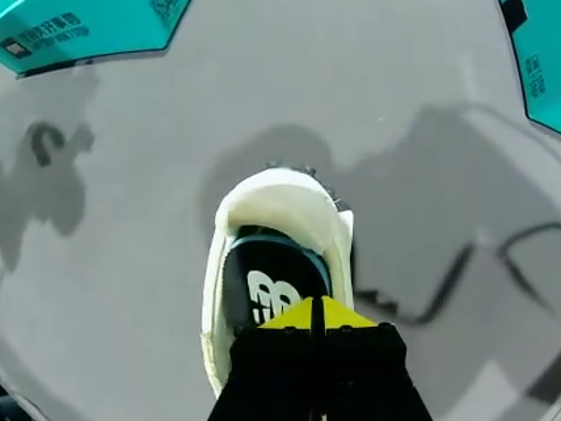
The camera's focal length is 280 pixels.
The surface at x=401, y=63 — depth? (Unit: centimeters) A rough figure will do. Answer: 22 cm
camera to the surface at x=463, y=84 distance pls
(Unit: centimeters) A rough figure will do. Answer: 21 cm
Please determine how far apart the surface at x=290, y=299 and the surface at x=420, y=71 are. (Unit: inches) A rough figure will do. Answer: 9 in
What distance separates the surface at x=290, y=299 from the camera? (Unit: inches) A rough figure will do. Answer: 6 in
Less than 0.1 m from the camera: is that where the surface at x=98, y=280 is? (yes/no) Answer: No
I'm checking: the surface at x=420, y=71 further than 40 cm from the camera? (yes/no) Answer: No
